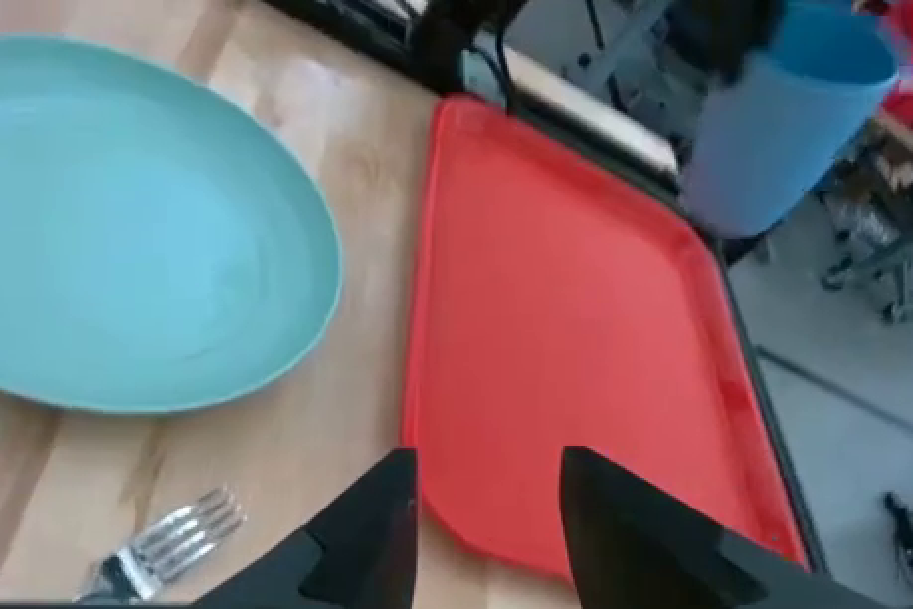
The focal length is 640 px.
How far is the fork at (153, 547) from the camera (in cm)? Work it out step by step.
Actual size: about 2.6 cm
Endpoints: (141, 531), (176, 579)
Apparent size = sqrt((176 - 141)^2 + (579 - 531)^2) = 59 px
Distance from the camera = focal length * actual size / apparent size = 640 * 2.6 / 59 = 28.2 cm
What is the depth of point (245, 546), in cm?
30.2
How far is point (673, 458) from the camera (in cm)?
50.4
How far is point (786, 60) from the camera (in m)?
0.330
